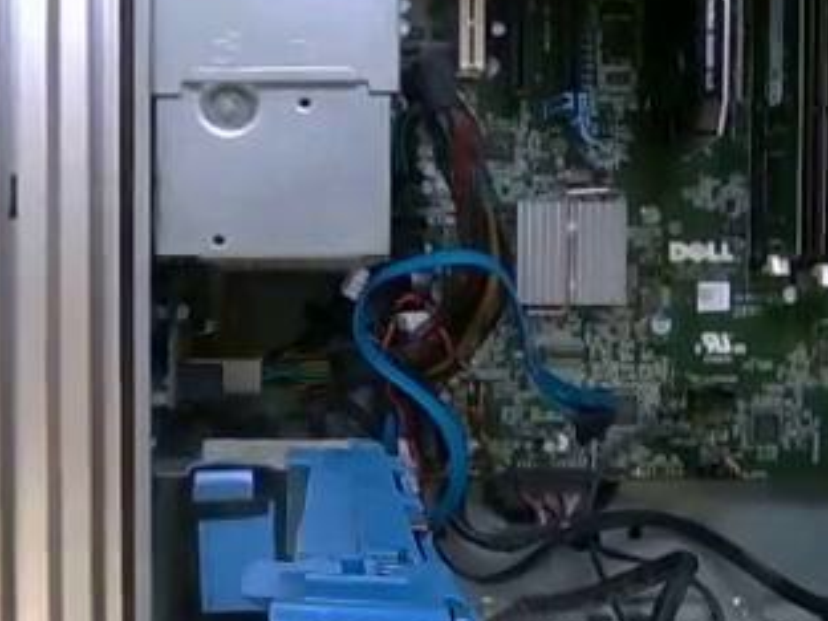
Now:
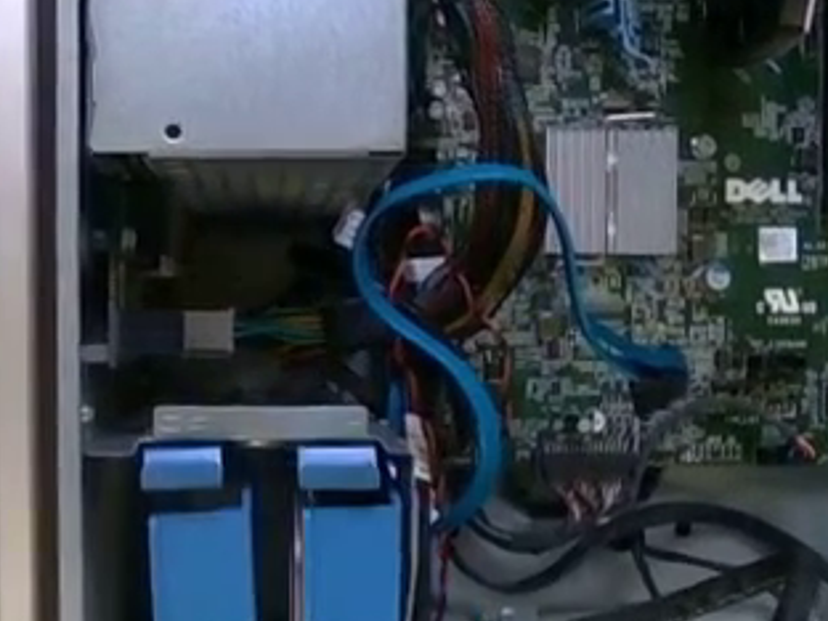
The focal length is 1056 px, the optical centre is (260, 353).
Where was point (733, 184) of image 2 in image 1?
[675, 246]
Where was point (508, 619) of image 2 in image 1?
[488, 607]
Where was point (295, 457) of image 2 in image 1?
[309, 476]
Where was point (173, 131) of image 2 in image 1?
[219, 240]
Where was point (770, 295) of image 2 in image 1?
[706, 339]
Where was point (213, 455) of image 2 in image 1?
[246, 475]
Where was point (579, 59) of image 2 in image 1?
[547, 142]
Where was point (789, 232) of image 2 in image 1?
[723, 286]
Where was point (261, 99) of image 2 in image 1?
[283, 215]
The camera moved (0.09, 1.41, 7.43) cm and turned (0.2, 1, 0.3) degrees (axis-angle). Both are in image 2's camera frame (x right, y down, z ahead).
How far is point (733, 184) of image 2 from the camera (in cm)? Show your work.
Match in image 1: (675, 246)
Lens distortion: small
Without the rotation = (675, 246) rotated by (-0.2, -1, -0.3) degrees = (653, 248)
Parallax in x = 653 - 733 = -80 px
Pixels from centre = 653 - 260 = 393 px
Depth = (focal length * move right - pixels from centre * move ahead) / parallax = (1056 * 0.09 - 393 * 7.43) / (-80) = (95.04 - 2919.99) / (-80) = -2824.95 / (-80) = 35.3 cm
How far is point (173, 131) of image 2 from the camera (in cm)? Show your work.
Match in image 1: (219, 240)
Lens distortion: small
Without the rotation = (219, 240) rotated by (-0.2, -1, -0.3) degrees = (200, 244)
Parallax in y = 244 - 131 = 113 px
Pixels from centre = 244 - 353 = -109 px
Depth = (focal length * move down - pixels from centre * move ahead) / parallax = (1056 * 1.41 - (-109) * 7.43) / 113 = (1488.96 - (-809.87)) / 113 = 2298.83 / 113 = 20.3 cm
